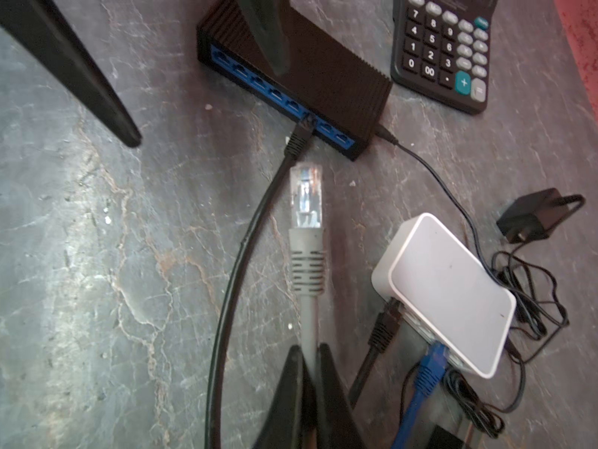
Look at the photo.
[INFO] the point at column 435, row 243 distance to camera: 19.0 cm
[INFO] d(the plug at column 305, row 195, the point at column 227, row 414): 13.5 cm
